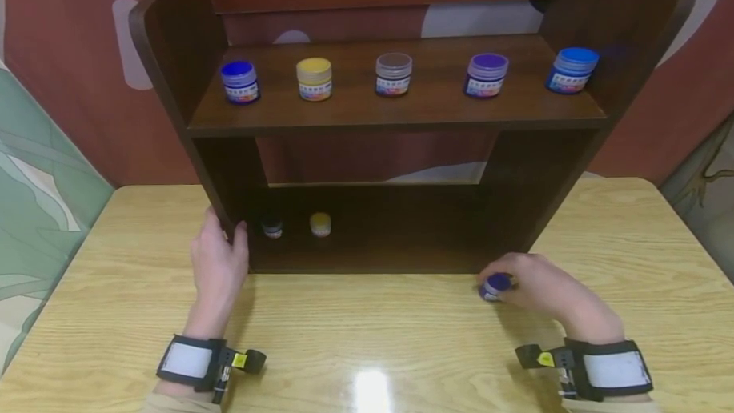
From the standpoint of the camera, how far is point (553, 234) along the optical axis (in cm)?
63.8

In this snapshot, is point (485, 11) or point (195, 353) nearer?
point (195, 353)

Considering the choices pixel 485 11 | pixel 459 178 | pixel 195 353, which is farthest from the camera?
pixel 459 178

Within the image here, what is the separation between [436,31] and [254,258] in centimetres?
43.1

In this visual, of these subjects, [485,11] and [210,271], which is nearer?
[210,271]

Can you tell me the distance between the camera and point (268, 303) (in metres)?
0.528

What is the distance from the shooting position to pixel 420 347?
0.488m

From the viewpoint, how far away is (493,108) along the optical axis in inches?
15.03

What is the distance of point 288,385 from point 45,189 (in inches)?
19.62

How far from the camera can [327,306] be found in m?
0.529

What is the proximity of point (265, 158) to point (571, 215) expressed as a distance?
1.716 ft

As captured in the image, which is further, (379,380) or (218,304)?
(379,380)

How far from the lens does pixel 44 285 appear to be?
533mm

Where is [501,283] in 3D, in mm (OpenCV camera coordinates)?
(178, 116, 522)

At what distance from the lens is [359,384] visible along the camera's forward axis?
0.451 meters

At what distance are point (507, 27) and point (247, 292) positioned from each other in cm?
52.1

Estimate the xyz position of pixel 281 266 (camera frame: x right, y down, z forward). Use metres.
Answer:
(-0.135, 0.105, 0.578)

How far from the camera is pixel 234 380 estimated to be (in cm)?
45.3

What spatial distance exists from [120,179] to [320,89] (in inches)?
21.35

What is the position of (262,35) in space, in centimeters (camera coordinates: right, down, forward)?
(-13.5, -24.2, 49.0)

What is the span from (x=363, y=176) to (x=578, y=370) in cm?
45.4

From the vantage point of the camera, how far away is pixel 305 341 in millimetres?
487

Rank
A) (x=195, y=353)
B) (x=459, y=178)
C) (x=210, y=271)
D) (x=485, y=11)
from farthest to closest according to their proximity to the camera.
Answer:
(x=459, y=178)
(x=485, y=11)
(x=210, y=271)
(x=195, y=353)
